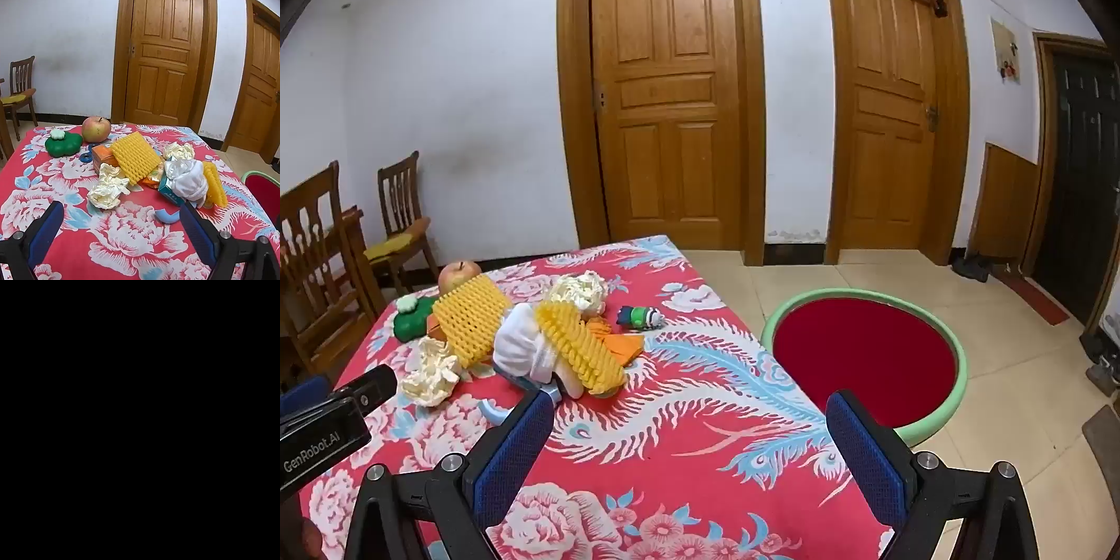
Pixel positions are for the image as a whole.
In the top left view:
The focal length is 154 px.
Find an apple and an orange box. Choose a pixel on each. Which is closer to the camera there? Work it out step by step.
Apple: at (96, 129), depth ~ 35.1 cm
Orange box: at (102, 157), depth ~ 25.5 cm
Compare the depths: 25.5 < 35.1
Closer: orange box
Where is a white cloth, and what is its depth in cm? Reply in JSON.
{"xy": [186, 178], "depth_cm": 19.8}
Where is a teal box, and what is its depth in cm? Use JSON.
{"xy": [168, 192], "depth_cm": 22.7}
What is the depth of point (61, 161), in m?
0.321
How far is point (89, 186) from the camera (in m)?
0.267
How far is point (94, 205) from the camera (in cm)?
23.4
